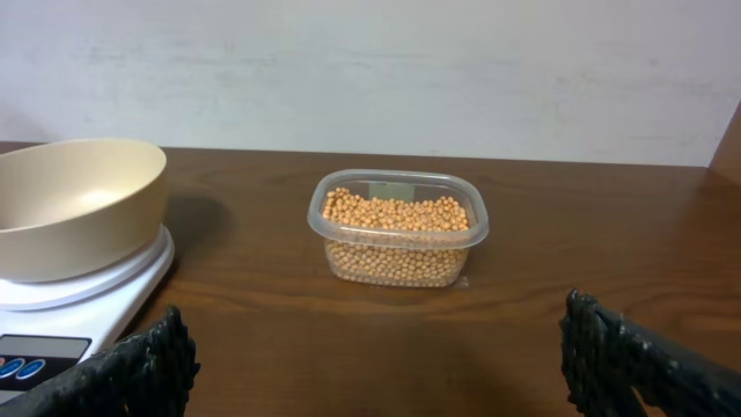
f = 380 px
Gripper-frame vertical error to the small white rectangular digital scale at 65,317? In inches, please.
4.8 in down
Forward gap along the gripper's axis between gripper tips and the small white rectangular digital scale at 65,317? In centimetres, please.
14.8 cm
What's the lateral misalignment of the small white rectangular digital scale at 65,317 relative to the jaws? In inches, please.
9.0 in to the left
